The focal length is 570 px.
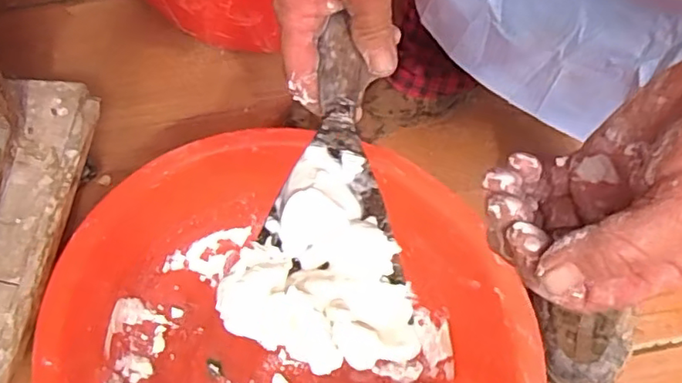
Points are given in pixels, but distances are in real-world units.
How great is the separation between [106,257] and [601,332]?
45.7 centimetres

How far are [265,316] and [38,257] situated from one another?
343 millimetres

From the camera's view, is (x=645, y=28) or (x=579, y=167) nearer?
(x=579, y=167)

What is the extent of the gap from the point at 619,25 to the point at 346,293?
28.0 centimetres

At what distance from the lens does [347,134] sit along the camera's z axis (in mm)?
302

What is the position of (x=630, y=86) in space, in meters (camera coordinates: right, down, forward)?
(0.182, -0.067, 0.426)

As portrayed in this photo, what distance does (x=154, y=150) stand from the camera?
0.658 m

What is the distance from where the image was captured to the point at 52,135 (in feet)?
1.799

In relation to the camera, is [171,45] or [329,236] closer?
[329,236]

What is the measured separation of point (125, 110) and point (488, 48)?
0.425 meters

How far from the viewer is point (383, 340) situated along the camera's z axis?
9.63 inches

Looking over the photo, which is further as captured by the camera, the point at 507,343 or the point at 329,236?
the point at 507,343

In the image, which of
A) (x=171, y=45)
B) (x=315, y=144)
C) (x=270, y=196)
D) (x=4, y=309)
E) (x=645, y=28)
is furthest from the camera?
(x=171, y=45)

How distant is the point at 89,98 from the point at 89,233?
19.7 centimetres

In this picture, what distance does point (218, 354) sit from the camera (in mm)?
546

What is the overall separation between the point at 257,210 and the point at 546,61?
29.5cm

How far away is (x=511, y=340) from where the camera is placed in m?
0.479

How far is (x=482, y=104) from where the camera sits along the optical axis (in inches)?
30.62

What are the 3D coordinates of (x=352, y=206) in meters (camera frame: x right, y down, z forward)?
(0.004, 0.007, 0.282)

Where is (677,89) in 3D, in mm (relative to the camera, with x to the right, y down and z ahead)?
(117, -36, 238)

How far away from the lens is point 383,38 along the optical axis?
12.47 inches

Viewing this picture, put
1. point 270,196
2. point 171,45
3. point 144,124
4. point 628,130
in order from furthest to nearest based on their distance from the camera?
point 171,45 > point 144,124 > point 270,196 > point 628,130

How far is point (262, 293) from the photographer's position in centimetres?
24.5
